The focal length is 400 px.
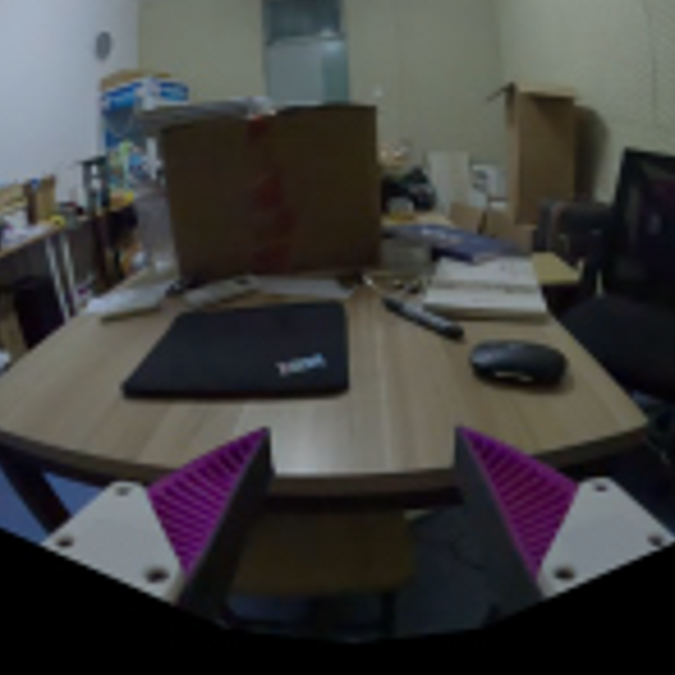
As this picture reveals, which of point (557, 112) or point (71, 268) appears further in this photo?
point (71, 268)

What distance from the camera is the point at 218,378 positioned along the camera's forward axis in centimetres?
42.1

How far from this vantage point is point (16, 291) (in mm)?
1804

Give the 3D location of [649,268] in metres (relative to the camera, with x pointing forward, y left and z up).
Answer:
(1.035, -1.051, 0.190)

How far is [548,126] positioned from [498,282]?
5.927 feet

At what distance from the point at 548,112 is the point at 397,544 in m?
2.188

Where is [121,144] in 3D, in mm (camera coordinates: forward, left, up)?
(3022, 2046, 1704)

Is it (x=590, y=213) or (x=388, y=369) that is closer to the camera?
(x=388, y=369)

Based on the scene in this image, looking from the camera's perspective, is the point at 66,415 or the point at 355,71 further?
the point at 355,71

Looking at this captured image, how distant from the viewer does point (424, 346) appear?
0.465 meters

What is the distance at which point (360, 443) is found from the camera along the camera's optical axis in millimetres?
328

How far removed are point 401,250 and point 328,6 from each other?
3871 mm

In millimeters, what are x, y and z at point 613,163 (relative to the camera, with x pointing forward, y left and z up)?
(1607, -1468, 872)

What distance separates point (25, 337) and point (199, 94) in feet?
10.097

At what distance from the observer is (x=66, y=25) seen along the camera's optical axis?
2.018 metres

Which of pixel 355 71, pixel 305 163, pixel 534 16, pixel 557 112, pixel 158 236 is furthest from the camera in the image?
pixel 355 71

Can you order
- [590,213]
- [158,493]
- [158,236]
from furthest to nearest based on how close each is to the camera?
1. [590,213]
2. [158,236]
3. [158,493]

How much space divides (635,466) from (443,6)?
4.108 meters

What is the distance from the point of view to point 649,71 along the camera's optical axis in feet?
3.435

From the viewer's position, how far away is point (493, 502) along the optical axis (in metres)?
0.104

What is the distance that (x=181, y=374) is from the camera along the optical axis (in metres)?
0.432

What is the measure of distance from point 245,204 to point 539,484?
2.302ft

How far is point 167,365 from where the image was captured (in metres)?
0.452
